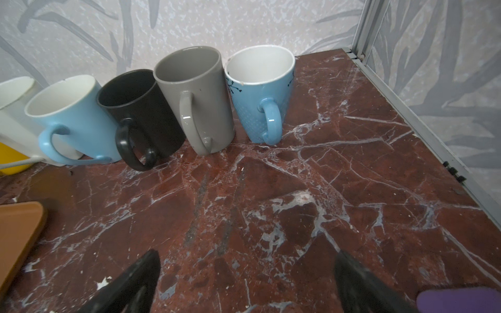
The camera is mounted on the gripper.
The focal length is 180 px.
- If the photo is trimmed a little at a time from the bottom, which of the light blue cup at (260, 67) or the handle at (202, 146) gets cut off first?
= the handle
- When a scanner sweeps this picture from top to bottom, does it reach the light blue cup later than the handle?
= no
